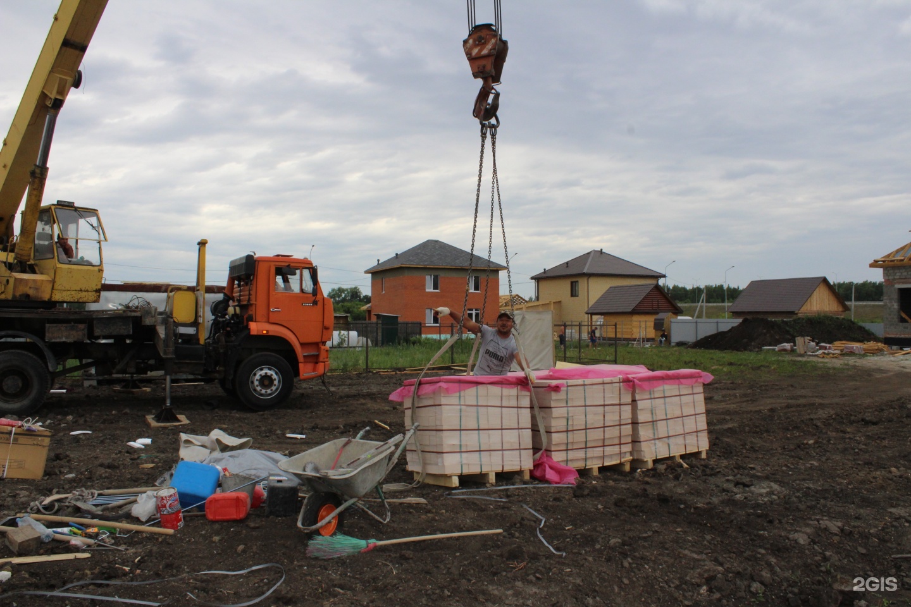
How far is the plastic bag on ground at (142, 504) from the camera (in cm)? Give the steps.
Edge pixels: (144, 492), (144, 521)
Physical size ≈ 23.8 cm
Size in pixels = 521 − 492 = 29 px
Focal length ≈ 680 px
Distance = focal length × physical size ÷ size in pixels = 680 × 23.8 ÷ 29 = 558.1 cm
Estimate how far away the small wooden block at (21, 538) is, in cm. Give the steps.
Edge pixels: (5, 540), (40, 540)
Physical size ≈ 24.4 cm
Size in pixels = 40 − 5 = 35 px
Distance = focal length × physical size ÷ size in pixels = 680 × 24.4 ÷ 35 = 474.1 cm
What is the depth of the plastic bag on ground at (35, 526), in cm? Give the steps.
Edge pixels: (18, 517), (52, 539)
Physical size ≈ 30.1 cm
Size in pixels = √((52 − 18)² + (539 − 517)²) = 40 px
Distance = focal length × physical size ÷ size in pixels = 680 × 30.1 ÷ 40 = 511.7 cm
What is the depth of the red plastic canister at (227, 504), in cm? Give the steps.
Edge pixels: (205, 508), (249, 504)
Physical size ≈ 36.6 cm
Size in pixels = √((249 − 205)² + (508 − 504)²) = 44 px
Distance = focal length × physical size ÷ size in pixels = 680 × 36.6 ÷ 44 = 565.6 cm
